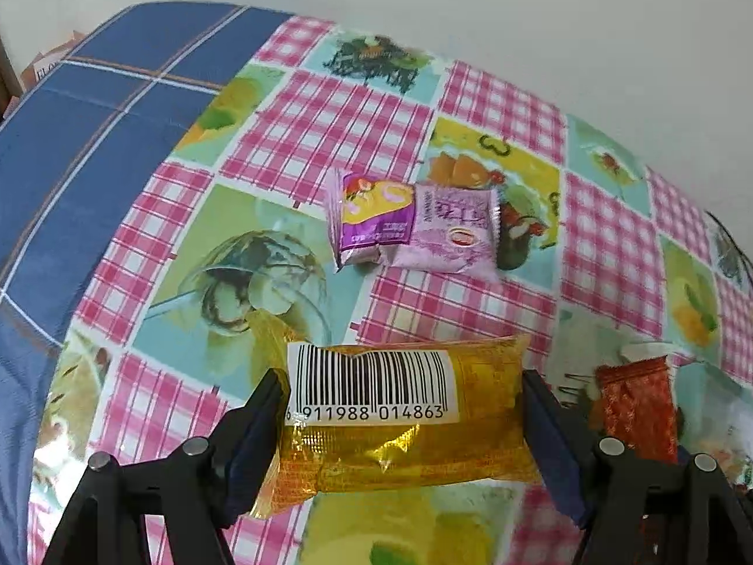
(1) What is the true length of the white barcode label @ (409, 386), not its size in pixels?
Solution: Judging from the image, the white barcode label @ (409, 386) is about 1.9 inches long.
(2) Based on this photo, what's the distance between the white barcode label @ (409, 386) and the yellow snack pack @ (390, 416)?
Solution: Straight-line distance, the white barcode label @ (409, 386) to the yellow snack pack @ (390, 416): 0.4 inches.
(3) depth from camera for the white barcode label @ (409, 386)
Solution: In this image, the depth of the white barcode label @ (409, 386) is roughly 3.9 inches.
